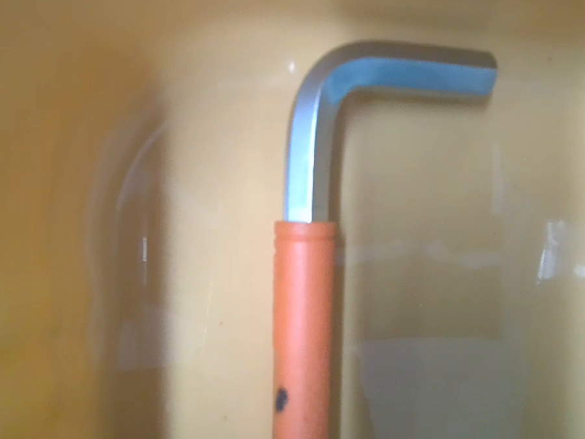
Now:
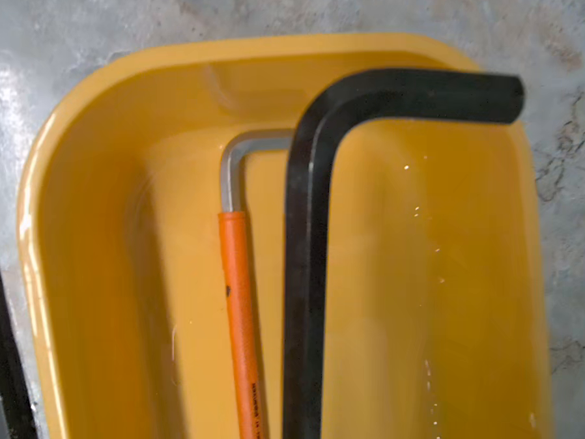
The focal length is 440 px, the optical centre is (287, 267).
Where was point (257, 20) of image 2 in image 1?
out of view
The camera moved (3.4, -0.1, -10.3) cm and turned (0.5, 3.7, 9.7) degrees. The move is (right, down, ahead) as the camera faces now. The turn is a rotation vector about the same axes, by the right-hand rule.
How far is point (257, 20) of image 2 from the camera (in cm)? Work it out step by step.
In image 1: out of view, so can't triangulate
Depth ≈ 19.3 cm
